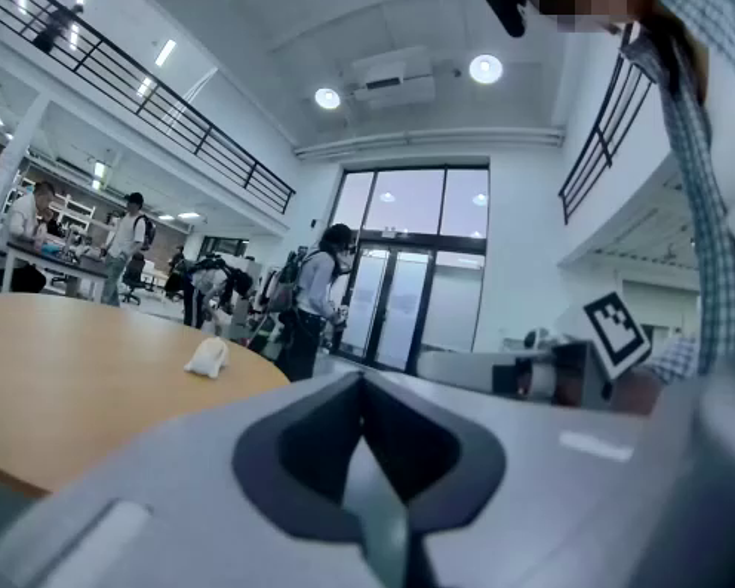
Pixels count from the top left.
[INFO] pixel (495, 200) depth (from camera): 367.4 centimeters.
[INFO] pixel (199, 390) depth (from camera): 43.2 centimeters.
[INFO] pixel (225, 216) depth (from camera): 420.1 centimeters.
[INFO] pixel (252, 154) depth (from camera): 393.4 centimeters.
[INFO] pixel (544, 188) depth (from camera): 333.7 centimeters.
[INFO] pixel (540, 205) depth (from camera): 335.9 centimeters.
